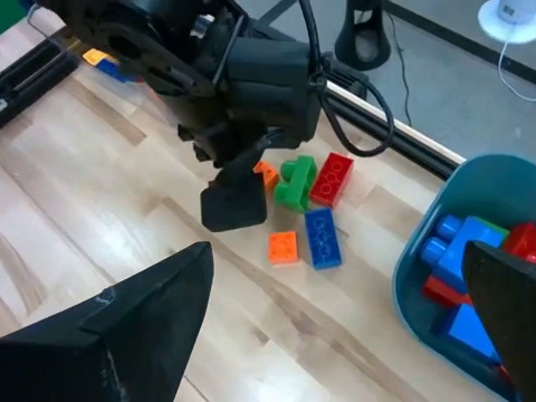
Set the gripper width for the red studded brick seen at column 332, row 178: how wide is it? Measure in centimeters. 3.5 cm.
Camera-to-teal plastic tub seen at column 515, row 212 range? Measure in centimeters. 36.8 cm.
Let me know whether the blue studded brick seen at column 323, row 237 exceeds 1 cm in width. Yep.
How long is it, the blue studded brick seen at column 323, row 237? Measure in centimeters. 6.9 cm.
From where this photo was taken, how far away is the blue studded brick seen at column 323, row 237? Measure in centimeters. 41.2 cm.
